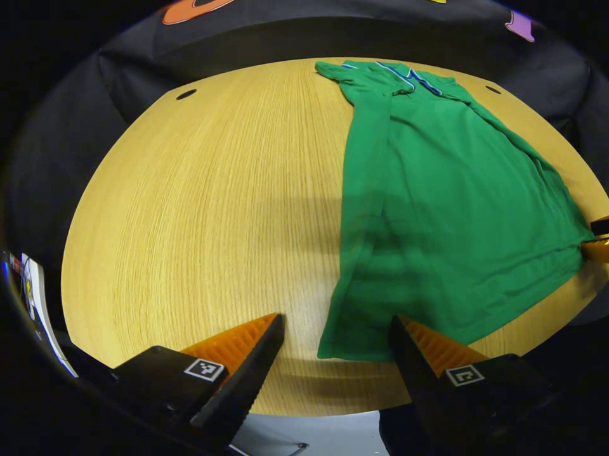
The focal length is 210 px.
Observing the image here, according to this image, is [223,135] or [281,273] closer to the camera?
[281,273]

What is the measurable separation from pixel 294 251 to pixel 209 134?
0.863 ft

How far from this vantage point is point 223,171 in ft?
0.712

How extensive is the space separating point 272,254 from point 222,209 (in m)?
0.078

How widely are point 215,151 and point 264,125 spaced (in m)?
0.079

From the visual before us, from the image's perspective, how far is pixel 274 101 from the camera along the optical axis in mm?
288

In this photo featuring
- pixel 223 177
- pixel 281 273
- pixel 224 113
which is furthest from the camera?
pixel 224 113

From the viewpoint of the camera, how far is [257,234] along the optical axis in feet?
0.566

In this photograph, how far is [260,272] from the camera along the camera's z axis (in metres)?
0.157

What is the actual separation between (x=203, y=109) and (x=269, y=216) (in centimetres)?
38.8

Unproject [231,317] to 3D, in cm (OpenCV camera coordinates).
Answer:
(-6.4, 8.2, 14.5)

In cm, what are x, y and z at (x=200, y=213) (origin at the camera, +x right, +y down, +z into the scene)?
(-11.0, -1.7, 19.4)

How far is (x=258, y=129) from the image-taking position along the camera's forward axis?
0.247 metres

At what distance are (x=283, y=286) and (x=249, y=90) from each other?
452 mm

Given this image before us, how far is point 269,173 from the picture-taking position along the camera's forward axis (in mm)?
202

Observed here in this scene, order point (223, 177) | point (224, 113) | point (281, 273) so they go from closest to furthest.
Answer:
1. point (281, 273)
2. point (223, 177)
3. point (224, 113)

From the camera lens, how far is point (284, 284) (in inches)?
5.95

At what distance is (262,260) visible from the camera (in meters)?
0.161

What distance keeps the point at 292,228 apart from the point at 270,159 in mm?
99

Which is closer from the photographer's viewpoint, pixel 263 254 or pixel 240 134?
pixel 263 254

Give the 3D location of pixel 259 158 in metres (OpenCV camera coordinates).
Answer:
(-0.055, -0.090, 0.217)

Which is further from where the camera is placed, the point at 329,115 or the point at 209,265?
the point at 329,115

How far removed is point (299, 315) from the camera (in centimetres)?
14.0
